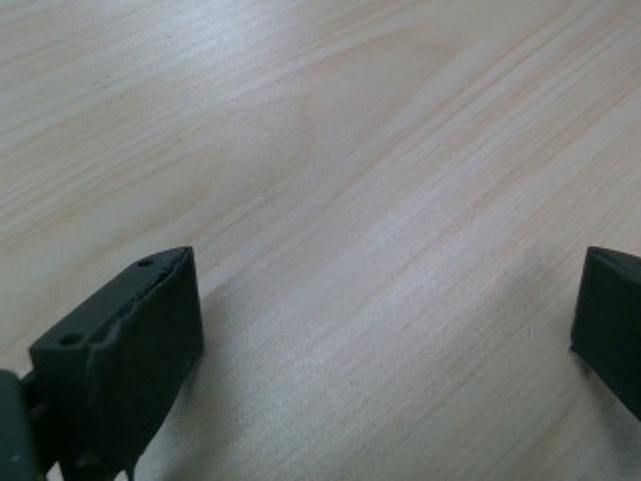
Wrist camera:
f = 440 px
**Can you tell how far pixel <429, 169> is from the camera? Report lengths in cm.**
12.5

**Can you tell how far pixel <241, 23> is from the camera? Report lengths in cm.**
15.8

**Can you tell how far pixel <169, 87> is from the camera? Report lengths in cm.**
14.5

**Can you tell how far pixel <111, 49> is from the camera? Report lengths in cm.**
15.4

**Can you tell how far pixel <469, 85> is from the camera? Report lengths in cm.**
14.0

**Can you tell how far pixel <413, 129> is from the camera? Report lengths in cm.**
13.2

